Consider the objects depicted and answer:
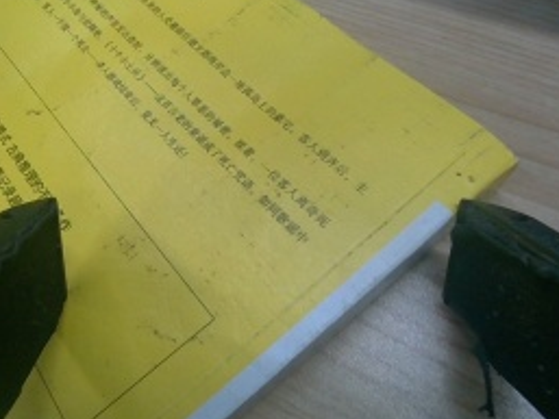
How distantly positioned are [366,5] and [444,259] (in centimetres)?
8.8

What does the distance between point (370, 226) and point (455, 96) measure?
0.059 meters

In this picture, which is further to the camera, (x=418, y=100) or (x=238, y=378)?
(x=418, y=100)

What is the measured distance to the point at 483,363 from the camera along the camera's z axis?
100 mm

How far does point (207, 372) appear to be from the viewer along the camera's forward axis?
0.266 feet

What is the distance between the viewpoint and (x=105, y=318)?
0.278 ft

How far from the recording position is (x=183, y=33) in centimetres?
11.3

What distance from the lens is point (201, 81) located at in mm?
106

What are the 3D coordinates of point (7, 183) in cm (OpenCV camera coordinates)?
(-6.1, -0.6, 9.8)

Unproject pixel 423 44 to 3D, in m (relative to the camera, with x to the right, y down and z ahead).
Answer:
(0.040, -0.047, 0.140)

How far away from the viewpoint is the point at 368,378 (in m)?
0.099

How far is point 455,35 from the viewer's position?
0.460 ft

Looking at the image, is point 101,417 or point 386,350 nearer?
point 101,417

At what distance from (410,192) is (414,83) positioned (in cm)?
2.5

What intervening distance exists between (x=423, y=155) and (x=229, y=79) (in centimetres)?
4.5

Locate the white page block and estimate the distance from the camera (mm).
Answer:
(331, 318), 84 mm

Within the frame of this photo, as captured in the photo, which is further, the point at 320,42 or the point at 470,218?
the point at 320,42

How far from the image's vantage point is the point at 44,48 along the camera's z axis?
0.115m
